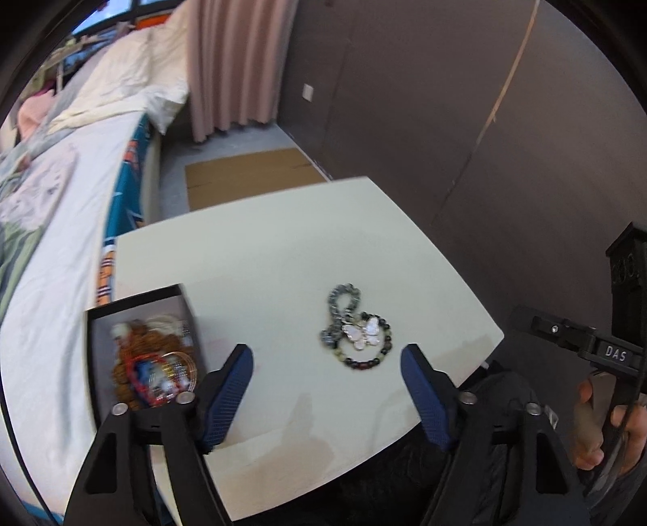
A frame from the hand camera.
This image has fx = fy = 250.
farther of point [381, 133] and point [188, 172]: point [188, 172]
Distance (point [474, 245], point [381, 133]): 532 mm
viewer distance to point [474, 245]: 635 mm
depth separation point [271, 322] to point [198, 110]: 750 mm
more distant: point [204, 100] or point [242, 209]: point [204, 100]
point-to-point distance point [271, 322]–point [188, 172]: 1219 mm
